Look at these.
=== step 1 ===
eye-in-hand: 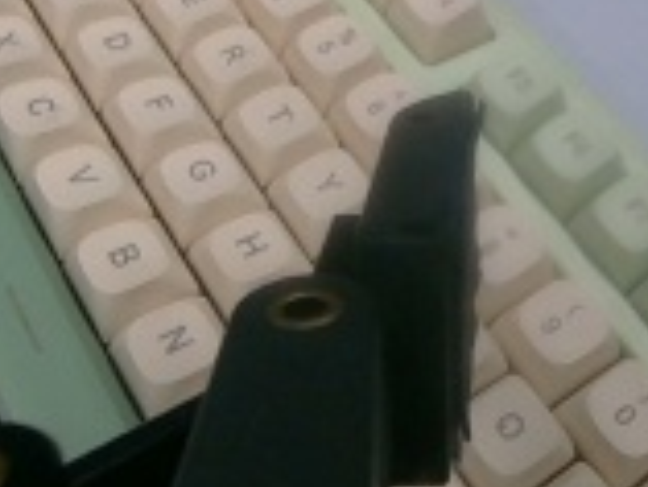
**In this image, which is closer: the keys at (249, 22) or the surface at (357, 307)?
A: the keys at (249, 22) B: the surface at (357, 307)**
B

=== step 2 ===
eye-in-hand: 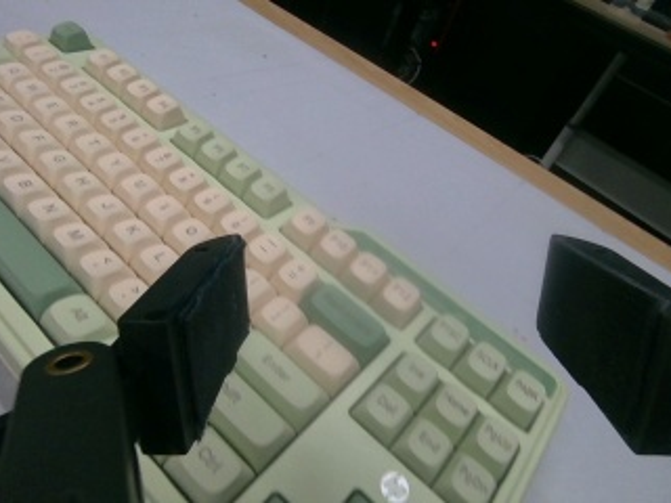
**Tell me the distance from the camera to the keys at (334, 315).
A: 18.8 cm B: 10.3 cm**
A

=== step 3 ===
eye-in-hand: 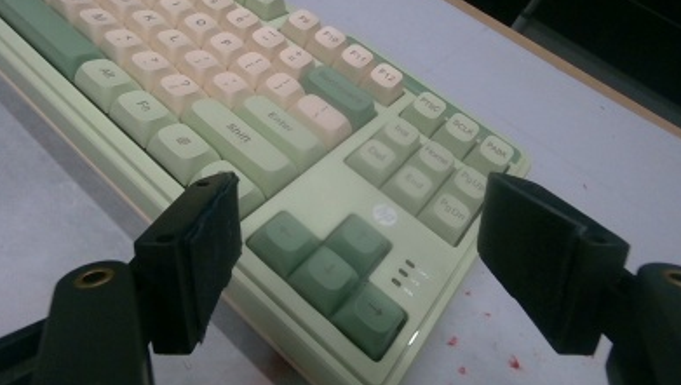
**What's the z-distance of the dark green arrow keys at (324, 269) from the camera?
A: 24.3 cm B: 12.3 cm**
B

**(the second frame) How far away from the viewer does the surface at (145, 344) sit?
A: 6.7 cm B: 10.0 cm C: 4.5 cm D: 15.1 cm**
A

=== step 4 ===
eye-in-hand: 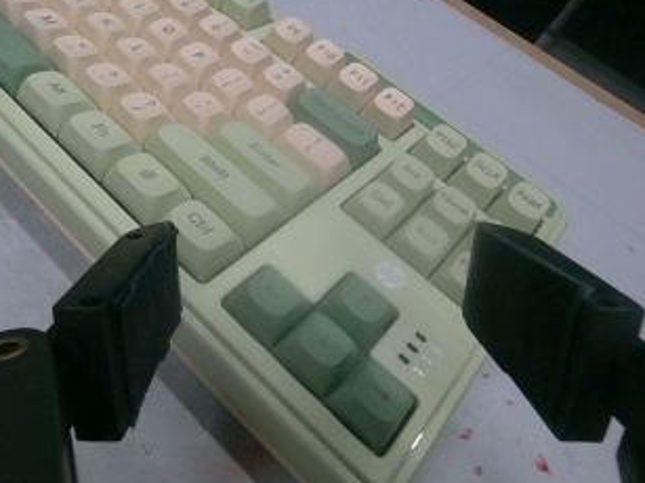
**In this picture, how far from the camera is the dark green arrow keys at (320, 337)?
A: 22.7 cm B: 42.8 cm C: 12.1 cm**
C

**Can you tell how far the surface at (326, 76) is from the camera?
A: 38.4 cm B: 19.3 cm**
B

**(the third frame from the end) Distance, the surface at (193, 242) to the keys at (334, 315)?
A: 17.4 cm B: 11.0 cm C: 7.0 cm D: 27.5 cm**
C

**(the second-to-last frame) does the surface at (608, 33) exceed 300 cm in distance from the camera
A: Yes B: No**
B

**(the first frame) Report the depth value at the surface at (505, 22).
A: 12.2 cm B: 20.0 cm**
B

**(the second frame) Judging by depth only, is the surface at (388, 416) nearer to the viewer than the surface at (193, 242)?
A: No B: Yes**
B

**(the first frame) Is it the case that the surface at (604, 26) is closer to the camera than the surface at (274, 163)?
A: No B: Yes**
A

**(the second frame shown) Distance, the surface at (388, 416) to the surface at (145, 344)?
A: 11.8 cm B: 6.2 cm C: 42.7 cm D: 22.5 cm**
A

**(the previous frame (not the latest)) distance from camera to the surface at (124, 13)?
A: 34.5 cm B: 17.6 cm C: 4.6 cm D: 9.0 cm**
B

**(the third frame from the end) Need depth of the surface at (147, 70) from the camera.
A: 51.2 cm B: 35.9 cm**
B

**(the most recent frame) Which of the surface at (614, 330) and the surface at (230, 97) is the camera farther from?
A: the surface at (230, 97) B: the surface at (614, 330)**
A

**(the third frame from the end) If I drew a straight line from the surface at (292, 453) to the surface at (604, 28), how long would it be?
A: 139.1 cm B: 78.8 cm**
A

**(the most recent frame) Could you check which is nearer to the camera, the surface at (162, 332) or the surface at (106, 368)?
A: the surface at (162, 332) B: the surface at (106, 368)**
B

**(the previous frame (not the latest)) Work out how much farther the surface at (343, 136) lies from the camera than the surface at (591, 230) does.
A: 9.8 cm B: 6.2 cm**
A

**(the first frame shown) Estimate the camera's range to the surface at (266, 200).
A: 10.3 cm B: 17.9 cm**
B

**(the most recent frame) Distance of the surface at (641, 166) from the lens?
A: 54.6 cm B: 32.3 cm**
B

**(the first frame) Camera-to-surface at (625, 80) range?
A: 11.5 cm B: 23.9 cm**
B

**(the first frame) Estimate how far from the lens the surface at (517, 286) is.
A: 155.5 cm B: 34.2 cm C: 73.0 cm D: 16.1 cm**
D

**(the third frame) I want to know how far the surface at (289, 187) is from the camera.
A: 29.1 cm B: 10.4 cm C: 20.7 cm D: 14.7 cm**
D

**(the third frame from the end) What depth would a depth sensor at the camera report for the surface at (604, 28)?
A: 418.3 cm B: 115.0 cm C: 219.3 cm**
B

